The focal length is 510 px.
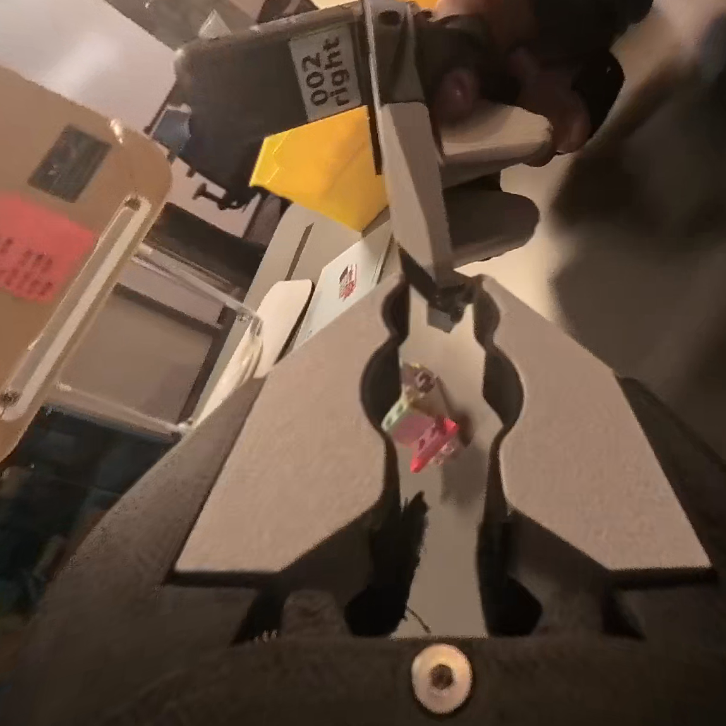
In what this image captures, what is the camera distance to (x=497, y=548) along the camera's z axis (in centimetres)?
18.5

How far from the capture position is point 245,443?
8.6 centimetres

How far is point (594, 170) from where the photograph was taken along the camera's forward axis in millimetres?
228

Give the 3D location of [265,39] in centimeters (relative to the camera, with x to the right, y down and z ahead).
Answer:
(-4.1, -14.3, 22.6)

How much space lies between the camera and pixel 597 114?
8.36 inches

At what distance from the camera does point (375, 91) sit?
17.6cm

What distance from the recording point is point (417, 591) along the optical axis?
0.213m

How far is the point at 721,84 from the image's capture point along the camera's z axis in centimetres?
18.2

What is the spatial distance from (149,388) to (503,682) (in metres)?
4.364

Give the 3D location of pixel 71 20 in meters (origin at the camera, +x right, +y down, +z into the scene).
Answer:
(-2.555, -3.104, 4.924)

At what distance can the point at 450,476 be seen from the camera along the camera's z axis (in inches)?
8.86

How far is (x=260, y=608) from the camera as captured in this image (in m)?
0.065

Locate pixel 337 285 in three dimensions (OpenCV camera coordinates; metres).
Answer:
(-0.019, -0.069, 0.457)
